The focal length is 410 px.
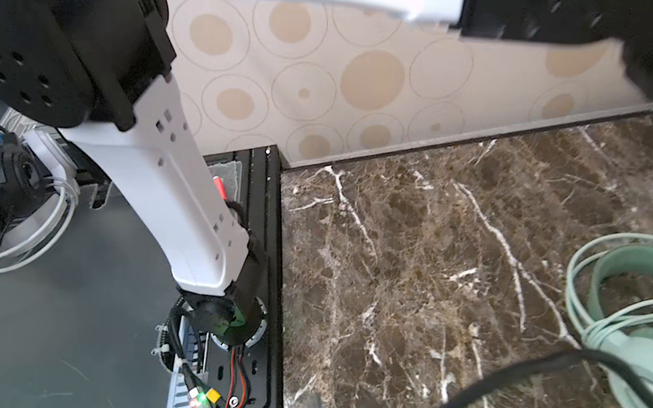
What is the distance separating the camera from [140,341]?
0.536 meters

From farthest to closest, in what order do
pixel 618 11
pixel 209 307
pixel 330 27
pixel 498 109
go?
pixel 498 109 → pixel 330 27 → pixel 209 307 → pixel 618 11

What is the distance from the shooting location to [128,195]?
0.971ft

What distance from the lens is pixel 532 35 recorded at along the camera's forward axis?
13.4 cm

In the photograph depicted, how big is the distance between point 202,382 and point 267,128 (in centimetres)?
38.6

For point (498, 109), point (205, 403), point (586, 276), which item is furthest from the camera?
point (498, 109)

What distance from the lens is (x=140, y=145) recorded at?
0.251 meters

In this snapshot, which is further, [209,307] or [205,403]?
[205,403]

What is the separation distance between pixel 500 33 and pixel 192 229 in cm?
26.1

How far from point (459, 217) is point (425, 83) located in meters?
0.218

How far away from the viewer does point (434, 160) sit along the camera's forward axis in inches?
26.08

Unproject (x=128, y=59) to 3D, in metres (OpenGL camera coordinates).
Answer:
(-0.105, 0.072, -0.223)

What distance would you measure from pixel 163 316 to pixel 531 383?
0.454 m

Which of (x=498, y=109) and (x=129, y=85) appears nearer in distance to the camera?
(x=129, y=85)

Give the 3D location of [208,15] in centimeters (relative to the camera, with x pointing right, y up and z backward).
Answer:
(-15.7, 23.9, -56.0)

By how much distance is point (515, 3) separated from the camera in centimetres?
13.0

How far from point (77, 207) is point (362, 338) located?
1.685ft

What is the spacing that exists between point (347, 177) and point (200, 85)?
263mm

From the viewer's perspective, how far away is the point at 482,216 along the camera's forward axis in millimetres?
584

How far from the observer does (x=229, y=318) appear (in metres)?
0.413

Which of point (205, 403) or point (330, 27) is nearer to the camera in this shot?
point (205, 403)

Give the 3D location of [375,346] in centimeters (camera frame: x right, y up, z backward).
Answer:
(6.0, -16.0, -49.4)

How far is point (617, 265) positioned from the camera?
0.486 meters
